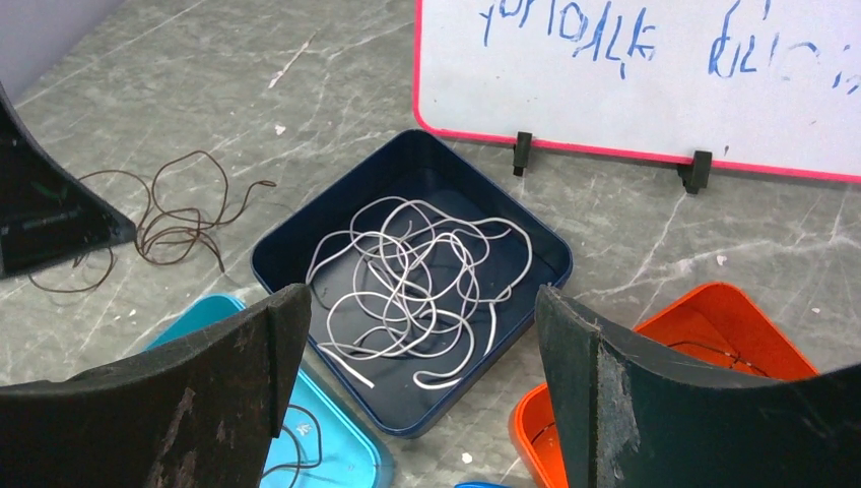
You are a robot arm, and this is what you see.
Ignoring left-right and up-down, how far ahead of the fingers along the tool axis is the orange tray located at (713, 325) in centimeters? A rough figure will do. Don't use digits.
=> Nine centimetres
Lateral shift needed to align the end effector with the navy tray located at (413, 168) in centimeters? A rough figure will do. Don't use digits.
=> Left two centimetres
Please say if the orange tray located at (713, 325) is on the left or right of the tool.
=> Right
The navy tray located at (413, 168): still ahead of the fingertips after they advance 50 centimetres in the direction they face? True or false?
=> False
